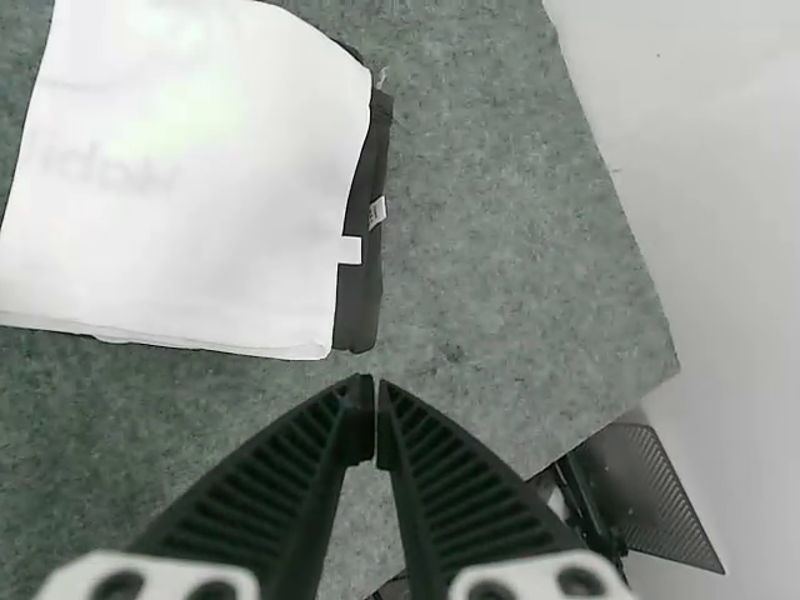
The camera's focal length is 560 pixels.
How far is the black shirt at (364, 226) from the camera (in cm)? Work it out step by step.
Physical span ≈ 14.2 cm
Endpoints: (354, 353), (375, 89)
Apparent span = √((375 − 354)² + (353 − 89)²) = 265 px
Distance from the camera = focal length × physical span / apparent span = 560 × 14.2 / 265 = 30.0 cm
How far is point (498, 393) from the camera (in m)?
0.391
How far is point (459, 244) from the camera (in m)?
0.390
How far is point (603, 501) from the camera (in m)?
0.977
